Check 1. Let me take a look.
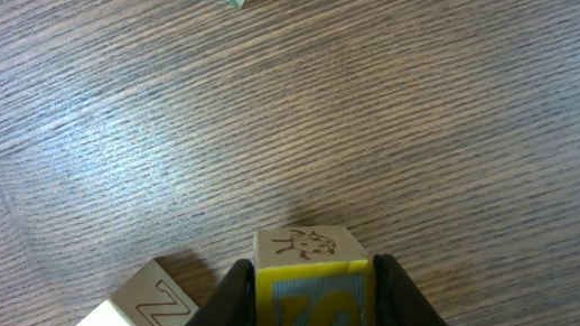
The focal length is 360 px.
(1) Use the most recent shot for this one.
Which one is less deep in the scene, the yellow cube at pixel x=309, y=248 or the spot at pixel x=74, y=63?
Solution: The yellow cube at pixel x=309, y=248.
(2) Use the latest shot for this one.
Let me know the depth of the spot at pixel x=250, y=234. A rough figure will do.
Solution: About 14 centimetres.
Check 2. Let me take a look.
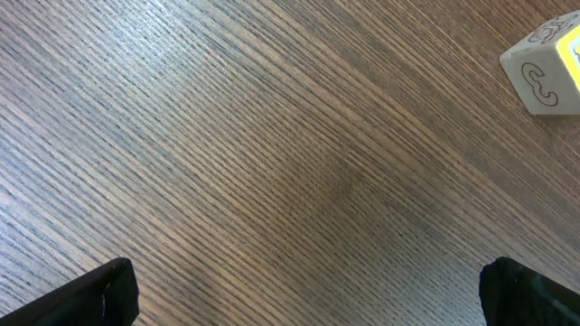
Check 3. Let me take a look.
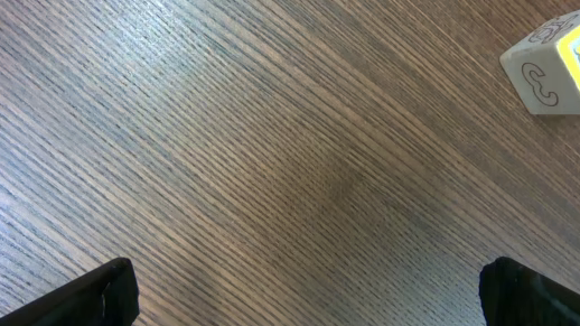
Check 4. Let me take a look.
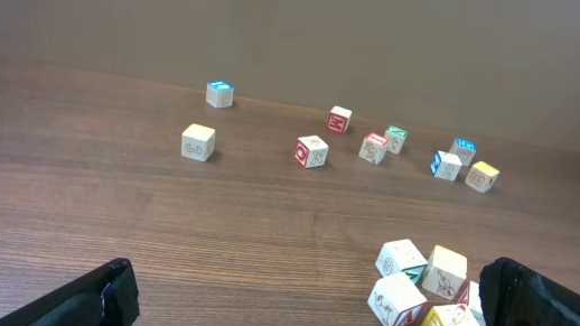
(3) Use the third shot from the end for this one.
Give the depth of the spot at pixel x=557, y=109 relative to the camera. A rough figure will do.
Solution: About 13 centimetres.
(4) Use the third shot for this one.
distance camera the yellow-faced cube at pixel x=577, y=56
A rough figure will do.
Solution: About 12 centimetres.
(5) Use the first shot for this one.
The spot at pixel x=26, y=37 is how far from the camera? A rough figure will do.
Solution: About 13 centimetres.
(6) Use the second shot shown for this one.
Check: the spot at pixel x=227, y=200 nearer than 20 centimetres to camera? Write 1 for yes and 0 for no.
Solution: 1
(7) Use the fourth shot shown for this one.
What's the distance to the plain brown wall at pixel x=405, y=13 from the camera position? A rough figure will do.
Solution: About 55 centimetres.
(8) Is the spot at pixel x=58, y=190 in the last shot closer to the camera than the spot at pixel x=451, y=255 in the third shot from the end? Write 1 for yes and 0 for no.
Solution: 0
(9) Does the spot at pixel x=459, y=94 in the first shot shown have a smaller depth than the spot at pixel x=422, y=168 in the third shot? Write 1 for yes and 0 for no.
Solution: 1
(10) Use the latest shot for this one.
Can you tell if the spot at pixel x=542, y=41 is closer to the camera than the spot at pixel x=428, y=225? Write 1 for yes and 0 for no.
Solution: 0
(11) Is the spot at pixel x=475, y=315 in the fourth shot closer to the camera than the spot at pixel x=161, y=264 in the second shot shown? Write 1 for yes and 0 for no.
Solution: 0
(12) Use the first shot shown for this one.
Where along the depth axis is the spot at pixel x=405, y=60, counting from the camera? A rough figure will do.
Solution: About 12 centimetres.
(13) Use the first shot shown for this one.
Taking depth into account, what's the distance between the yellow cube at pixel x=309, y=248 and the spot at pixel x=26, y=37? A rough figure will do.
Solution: About 13 centimetres.
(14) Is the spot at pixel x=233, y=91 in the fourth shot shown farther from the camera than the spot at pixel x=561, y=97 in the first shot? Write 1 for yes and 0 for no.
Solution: 1
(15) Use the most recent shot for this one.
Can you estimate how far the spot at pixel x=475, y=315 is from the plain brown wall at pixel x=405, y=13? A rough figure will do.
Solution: About 45 centimetres.
